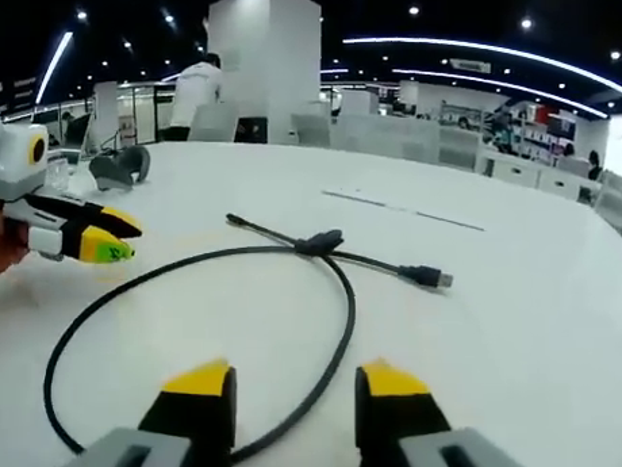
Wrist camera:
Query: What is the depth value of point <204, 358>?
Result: Depth: 15.4 cm.
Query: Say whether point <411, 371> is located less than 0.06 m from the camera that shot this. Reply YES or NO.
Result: NO.
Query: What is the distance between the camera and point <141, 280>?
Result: Point <141, 280> sits about 21.8 cm away.
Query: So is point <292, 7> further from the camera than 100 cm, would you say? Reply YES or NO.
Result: YES.
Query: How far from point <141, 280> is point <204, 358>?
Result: About 11.3 cm, straight-line.
